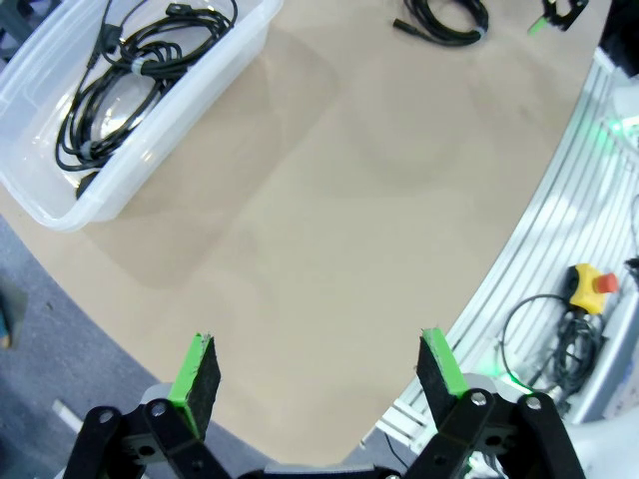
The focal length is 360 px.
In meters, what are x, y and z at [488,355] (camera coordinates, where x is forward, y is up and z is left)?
(0.567, -0.190, -0.299)

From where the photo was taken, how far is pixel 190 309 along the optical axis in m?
0.376

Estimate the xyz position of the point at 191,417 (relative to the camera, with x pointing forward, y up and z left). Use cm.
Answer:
(10.1, -5.4, 4.0)

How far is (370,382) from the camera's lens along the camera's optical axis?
396 millimetres

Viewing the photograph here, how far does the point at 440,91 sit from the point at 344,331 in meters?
0.324

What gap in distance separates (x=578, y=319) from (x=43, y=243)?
0.886 m

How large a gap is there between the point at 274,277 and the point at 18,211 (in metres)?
0.351

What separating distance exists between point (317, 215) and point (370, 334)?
14.7 centimetres

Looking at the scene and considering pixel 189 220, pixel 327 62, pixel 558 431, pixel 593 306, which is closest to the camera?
pixel 558 431

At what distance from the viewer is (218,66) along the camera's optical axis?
11.44 inches

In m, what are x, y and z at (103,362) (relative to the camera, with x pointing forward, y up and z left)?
(1.186, -0.449, 0.834)

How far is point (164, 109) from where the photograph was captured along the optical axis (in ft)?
0.886

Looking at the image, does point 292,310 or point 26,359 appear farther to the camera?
point 26,359

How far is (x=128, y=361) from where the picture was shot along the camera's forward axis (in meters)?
1.198

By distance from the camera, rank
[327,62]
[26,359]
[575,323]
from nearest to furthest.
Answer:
1. [327,62]
2. [575,323]
3. [26,359]

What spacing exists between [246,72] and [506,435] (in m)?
0.428

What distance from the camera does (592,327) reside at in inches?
22.71

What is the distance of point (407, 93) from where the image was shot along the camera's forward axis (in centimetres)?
41.6

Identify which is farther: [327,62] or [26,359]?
[26,359]

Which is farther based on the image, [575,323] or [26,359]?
[26,359]

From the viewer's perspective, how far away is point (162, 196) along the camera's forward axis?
0.377 meters

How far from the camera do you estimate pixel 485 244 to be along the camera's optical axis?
0.419 meters

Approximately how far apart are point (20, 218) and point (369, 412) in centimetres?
50.3
